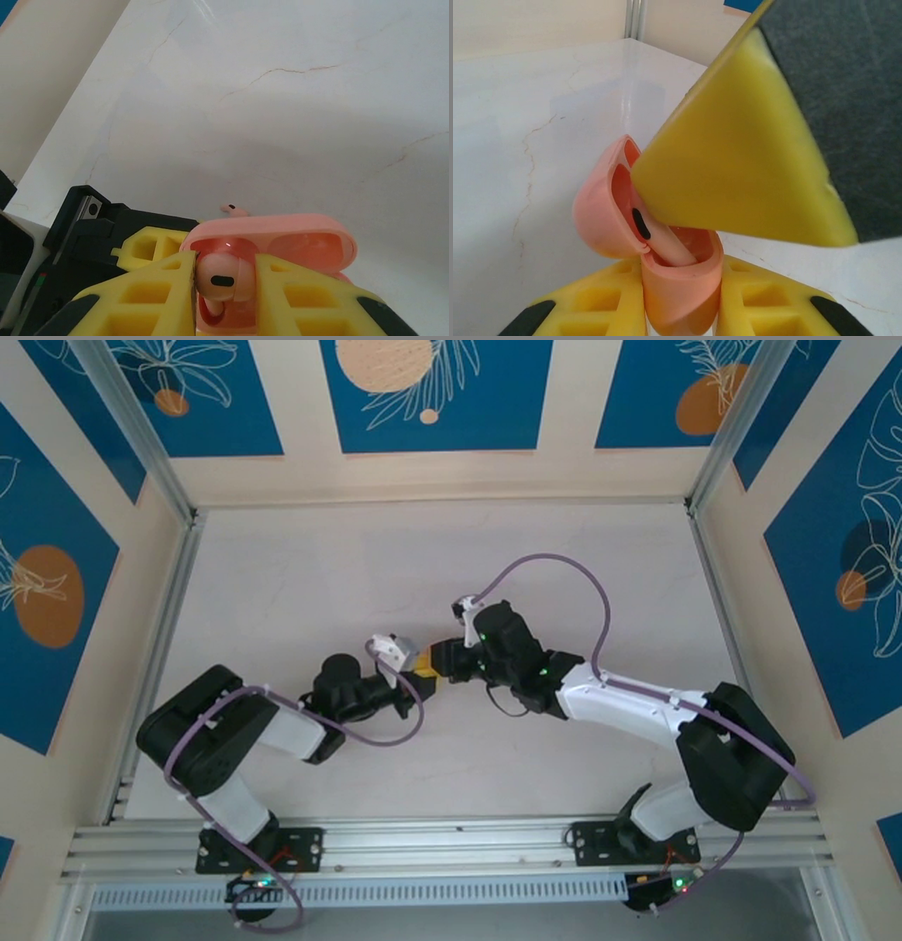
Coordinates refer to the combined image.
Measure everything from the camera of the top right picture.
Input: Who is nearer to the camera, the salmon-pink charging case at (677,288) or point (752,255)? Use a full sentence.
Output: Weighing the salmon-pink charging case at (677,288) against point (752,255) for camera distance, the nearer is the salmon-pink charging case at (677,288).
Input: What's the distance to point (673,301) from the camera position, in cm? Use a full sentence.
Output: Point (673,301) has a depth from the camera of 6.5 cm.
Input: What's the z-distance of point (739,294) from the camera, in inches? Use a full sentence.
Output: The z-distance from the camera to point (739,294) is 2.5 in.
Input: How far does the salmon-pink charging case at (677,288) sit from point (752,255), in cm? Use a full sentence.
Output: Point (752,255) and the salmon-pink charging case at (677,288) are 18.9 cm apart.
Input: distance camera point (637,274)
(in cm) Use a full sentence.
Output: The z-distance from the camera to point (637,274) is 7.2 cm.
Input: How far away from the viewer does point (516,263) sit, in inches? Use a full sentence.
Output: The z-distance from the camera to point (516,263) is 7.4 in.
